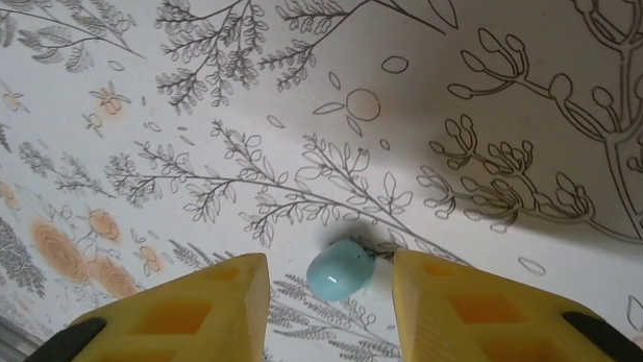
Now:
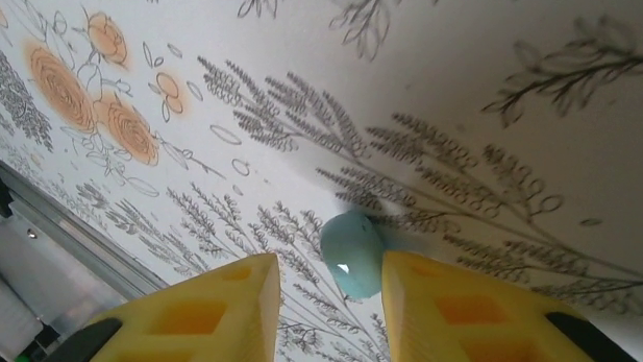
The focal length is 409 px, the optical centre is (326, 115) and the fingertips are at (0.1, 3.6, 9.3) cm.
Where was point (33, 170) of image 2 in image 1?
[20, 313]
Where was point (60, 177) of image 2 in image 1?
[48, 318]
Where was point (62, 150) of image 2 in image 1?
[53, 296]
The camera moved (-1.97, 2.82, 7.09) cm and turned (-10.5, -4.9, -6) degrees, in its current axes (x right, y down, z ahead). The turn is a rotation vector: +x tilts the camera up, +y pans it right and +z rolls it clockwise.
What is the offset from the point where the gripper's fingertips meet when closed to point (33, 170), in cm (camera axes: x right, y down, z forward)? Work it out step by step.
Match in image 1: (20, 313)
Lens distortion: small
Without the rotation = (20, 313) rotated by (10.5, 4.9, 6) degrees = (74, 192)
Disparity in x = 74 - 33 = 41 px
Pixels from centre = 74 - 326 = -252 px
Depth = (focal length * move right - pixels from centre * move ahead) / disparity = (409 * (-1.97) - (-252) * 7.09) / 41 = (-805.73 - (-1786.68)) / 41 = 980.95 / 41 = 23.9 cm
Right of the camera ~ -17.3 cm
Down from the camera ~ 3.3 cm
Offset = (right, down, depth) - fingertips = (-17.3, 3.3, 23.9) - (0.1, 3.6, 9.3) = (-17.4, -0.3, 14.6) cm
Would the fingertips close on that exact spot? no
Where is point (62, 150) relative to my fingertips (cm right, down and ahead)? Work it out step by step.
Match in image 1: (53, 296)
Lens distortion: small
Without the rotation = (53, 296) rotated by (10.5, 4.9, 6) degrees = (102, 182)
Disparity in x = 102 - 62 = 40 px
Pixels from centre = 102 - 326 = -224 px
Depth = (focal length * move right - pixels from centre * move ahead) / disparity = (409 * (-1.97) - (-224) * 7.09) / 40 = (-805.73 - (-1588.16)) / 40 = 782.43 / 40 = 19.6 cm
Right of the camera ~ -12.8 cm
Down from the camera ~ 1.7 cm
Offset = (right, down, depth) - fingertips = (-12.8, 1.7, 19.6) - (0.1, 3.6, 9.3) = (-12.9, -1.9, 10.3) cm
Would the fingertips close on that exact spot? no
